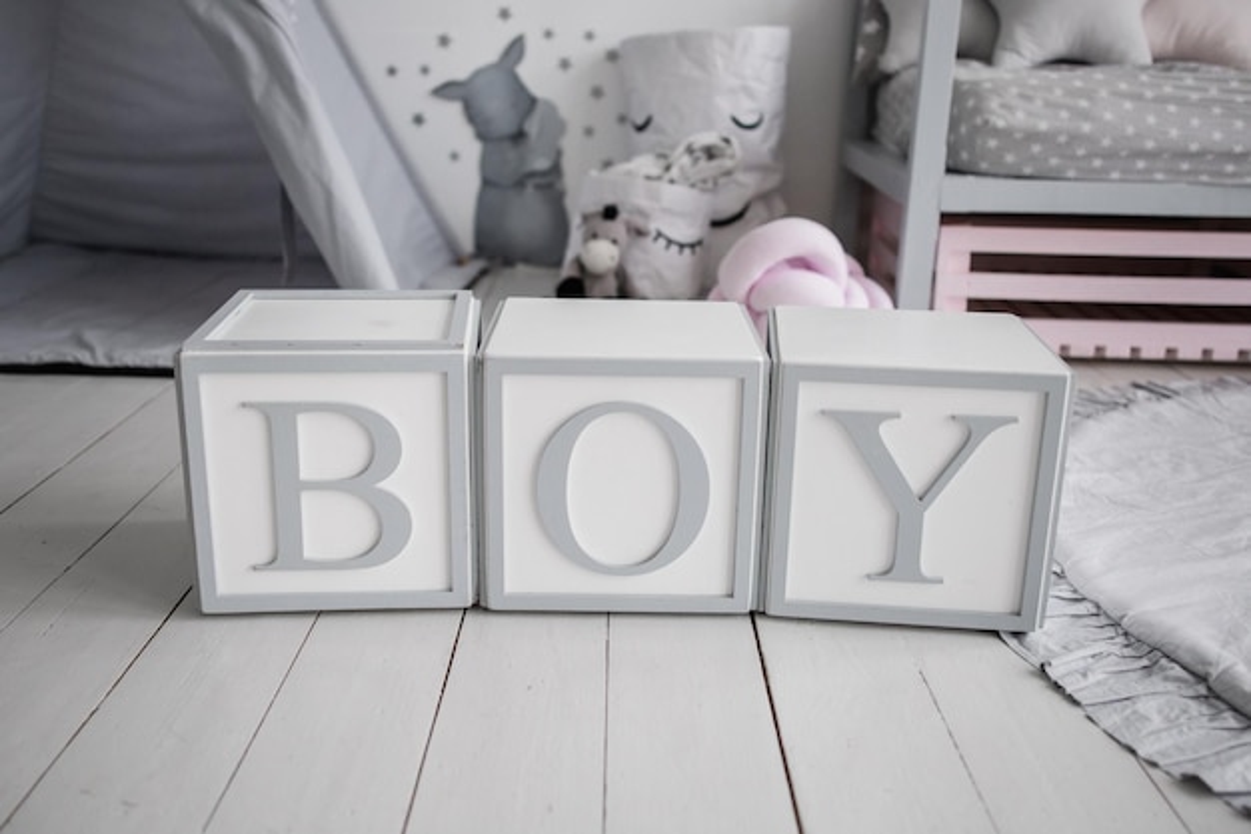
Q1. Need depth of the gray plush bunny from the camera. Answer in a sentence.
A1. The camera is 12.6 ft from the gray plush bunny.

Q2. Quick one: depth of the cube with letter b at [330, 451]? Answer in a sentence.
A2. I'd estimate 6.6 ft.

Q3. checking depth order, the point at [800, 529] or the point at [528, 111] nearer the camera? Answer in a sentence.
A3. That would be the point at [800, 529].

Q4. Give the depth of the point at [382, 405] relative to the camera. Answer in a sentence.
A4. I'd say 6.5 ft.

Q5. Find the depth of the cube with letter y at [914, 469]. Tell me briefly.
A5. 6.5 ft or so.

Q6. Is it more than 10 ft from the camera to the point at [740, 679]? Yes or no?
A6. No

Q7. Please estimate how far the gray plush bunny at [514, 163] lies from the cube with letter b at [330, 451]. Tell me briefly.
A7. Somewhere around 6.3 ft.

